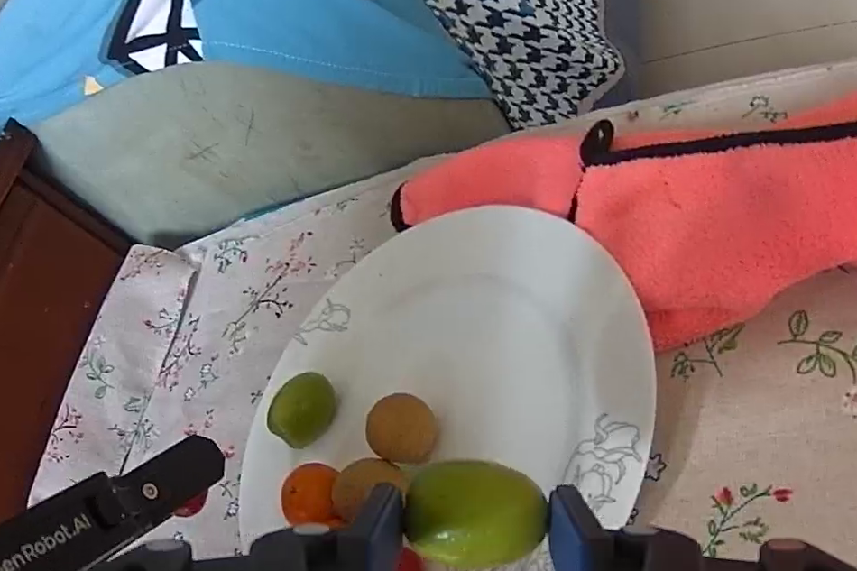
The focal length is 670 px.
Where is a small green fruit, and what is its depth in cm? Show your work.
Position in the image: (301, 409)
Edges: (281, 438), (326, 378)
Apparent span = √((326 − 281)² + (438 − 378)²) = 75 px
Real span ≈ 3.5 cm
Distance = focal length × real span ÷ apparent span = 670 × 3.5 ÷ 75 = 31.3 cm
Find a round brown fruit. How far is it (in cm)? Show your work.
Position in the image: (400, 428)
Edges: (365, 429), (438, 429)
Apparent span = 438 − 365 = 73 px
Real span ≈ 2.8 cm
Distance = focal length × real span ÷ apparent span = 670 × 2.8 ÷ 73 = 25.7 cm
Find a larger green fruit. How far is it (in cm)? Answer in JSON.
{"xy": [477, 514], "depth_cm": 13.2}
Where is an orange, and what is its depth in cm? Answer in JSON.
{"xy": [312, 492], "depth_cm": 26.3}
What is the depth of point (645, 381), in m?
0.213
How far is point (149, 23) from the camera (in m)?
0.309
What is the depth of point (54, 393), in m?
0.427
